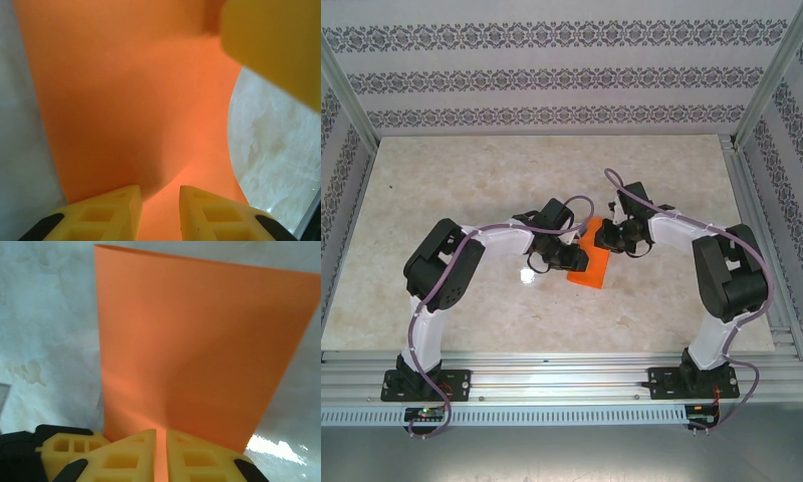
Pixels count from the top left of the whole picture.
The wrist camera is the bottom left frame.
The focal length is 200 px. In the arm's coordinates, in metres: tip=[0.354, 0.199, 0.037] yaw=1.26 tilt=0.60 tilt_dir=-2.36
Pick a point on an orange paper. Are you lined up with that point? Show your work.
Orange paper: pixel (200, 351)
Spot straight below the gripper: (184, 416)
Error right in the image ≈ 0.010 m
Error up in the image ≈ 0.039 m
Image right, in the arm's axes = (cos(yaw), sin(yaw)) = (cos(1.26), sin(1.26)) = (0.306, 0.952)
Image up, in the arm's axes = (-sin(yaw), cos(yaw)) = (-0.952, 0.306)
Move = error right × image right + error up × image up = 0.010 × (0.306, 0.952) + 0.039 × (-0.952, 0.306) = (-0.034, 0.021) m
Goal = tip + move = (0.354, 0.199) + (-0.034, 0.021) = (0.320, 0.220) m
Distance to move = √((-0.034)² + 0.021²) = 0.040 m
Lined up (within 0.02 m)? 0.040 ≥ 0.02, so no
